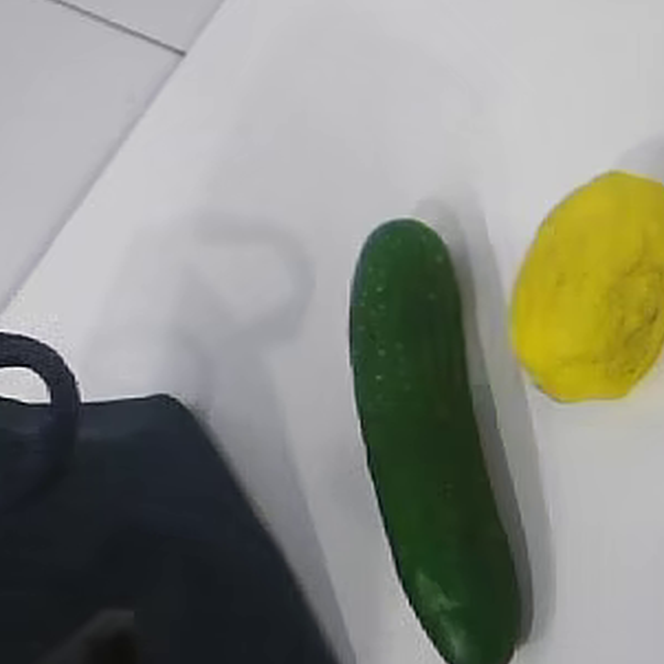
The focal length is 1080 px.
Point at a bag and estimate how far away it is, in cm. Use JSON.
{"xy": [1, 559], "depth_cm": 35.7}
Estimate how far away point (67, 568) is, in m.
0.37
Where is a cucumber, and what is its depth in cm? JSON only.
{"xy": [427, 434], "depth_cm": 35.9}
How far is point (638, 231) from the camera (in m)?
0.30
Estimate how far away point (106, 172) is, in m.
0.70
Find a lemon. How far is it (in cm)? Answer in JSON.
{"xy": [603, 286], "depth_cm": 30.2}
